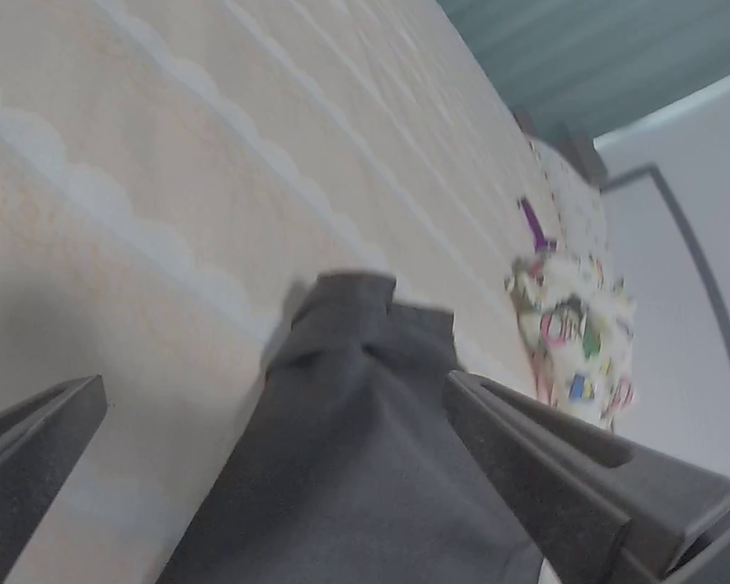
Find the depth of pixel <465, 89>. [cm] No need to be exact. 66
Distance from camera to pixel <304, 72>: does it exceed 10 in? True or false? False.
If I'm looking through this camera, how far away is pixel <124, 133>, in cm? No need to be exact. 10
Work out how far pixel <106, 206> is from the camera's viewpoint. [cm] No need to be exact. 10
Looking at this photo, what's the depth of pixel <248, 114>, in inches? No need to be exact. 6
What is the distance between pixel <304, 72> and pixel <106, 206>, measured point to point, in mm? 165
